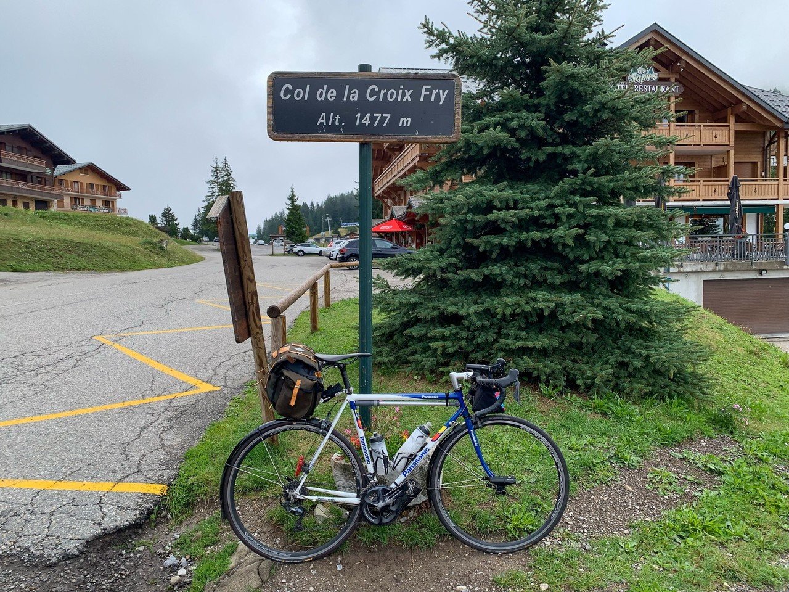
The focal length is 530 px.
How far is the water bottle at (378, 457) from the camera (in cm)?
299.0
